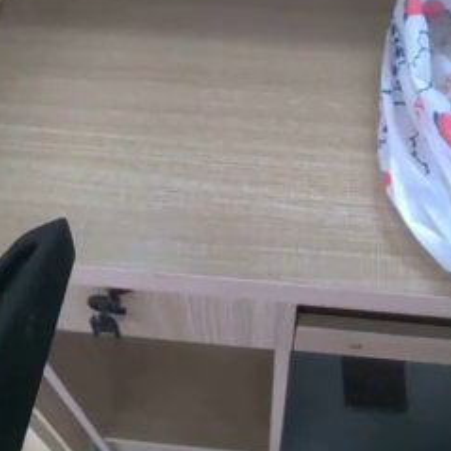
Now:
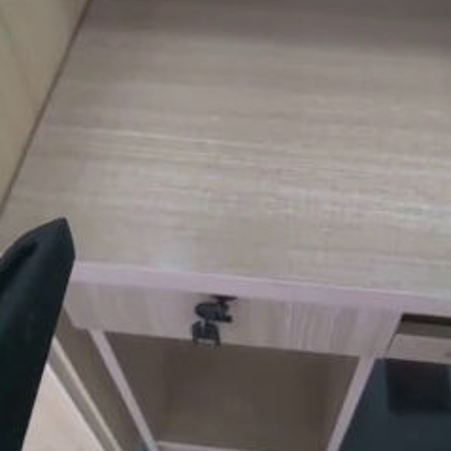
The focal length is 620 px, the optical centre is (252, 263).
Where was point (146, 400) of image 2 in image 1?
[86, 397]
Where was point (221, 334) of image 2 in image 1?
[122, 327]
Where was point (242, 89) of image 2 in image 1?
[146, 84]
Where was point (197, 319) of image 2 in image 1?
[93, 312]
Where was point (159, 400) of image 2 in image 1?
[105, 397]
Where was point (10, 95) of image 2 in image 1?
out of view
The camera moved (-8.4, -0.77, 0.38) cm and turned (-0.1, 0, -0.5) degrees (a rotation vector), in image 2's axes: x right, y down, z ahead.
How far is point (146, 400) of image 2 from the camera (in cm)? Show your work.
Same point in image 1: (86, 397)
Lens distortion: small
Without the rotation = (86, 397) rotated by (0.1, 0, 0.5) degrees = (85, 394)
Disparity in x = 85 - 146 = -61 px
Pixels from centre = 85 - 252 = -167 px
Depth = (focal length * move right - pixels from centre * move ahead) / disparity = (620 * (-8.4) - (-167) * 0.38) / (-61) = (-5208 - (-63.46)) / (-61) = -5144.54 / (-61) = 84.3 cm
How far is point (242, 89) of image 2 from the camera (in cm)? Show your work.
Same point in image 1: (146, 84)
Lens distortion: small
Without the rotation = (146, 84) rotated by (0.1, 0, 0.5) degrees = (148, 82)
Disparity in x = 148 - 242 = -94 px
Pixels from centre = 148 - 252 = -104 px
Depth = (focal length * move right - pixels from centre * move ahead) / disparity = (620 * (-8.4) - (-104) * 0.38) / (-94) = (-5208 - (-39.52)) / (-94) = -5168.48 / (-94) = 55.0 cm
